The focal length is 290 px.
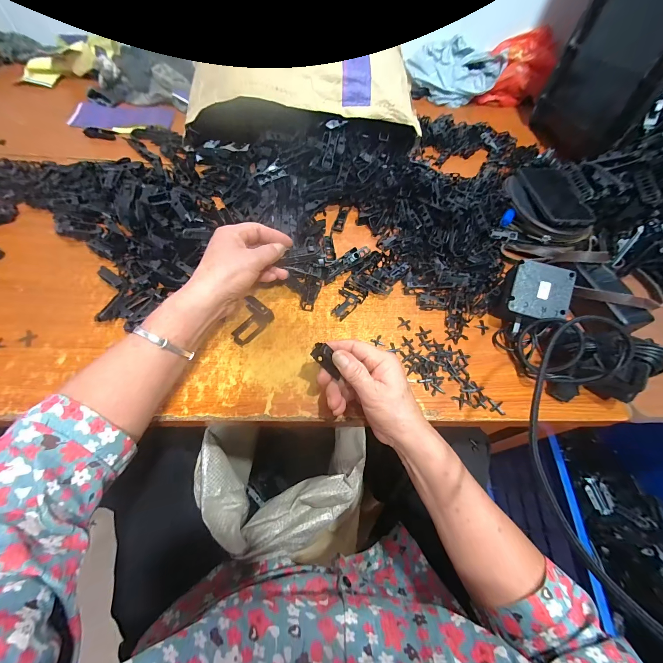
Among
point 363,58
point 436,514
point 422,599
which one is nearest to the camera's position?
point 436,514

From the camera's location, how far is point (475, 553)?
0.27 metres

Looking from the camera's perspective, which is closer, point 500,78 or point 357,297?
point 357,297

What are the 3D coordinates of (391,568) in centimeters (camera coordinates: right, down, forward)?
(8.5, 33.4, 40.4)

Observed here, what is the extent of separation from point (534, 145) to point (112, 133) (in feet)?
3.19

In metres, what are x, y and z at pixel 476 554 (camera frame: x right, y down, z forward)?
(0.135, 0.208, 0.266)

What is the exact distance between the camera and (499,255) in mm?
470

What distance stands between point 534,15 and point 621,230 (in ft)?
2.46

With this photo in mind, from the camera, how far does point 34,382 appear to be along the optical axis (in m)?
0.33

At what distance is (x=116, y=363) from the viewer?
0.24 m

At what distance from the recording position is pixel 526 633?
0.24 metres

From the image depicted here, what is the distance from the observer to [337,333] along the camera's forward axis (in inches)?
15.57

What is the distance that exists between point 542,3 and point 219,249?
3.750ft

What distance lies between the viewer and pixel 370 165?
1.780 ft

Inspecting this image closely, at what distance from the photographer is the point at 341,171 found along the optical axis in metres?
0.52

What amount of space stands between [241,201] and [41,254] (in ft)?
1.02

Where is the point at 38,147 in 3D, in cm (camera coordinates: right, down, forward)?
(-59.7, -37.4, 58.4)

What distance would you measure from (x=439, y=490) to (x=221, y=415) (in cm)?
24.6

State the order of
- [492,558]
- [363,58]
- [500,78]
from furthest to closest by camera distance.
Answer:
1. [500,78]
2. [363,58]
3. [492,558]

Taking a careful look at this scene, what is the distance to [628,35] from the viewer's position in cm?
54.9

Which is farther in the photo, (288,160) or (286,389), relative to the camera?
(288,160)

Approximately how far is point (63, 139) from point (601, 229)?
1.07m

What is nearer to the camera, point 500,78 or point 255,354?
point 255,354
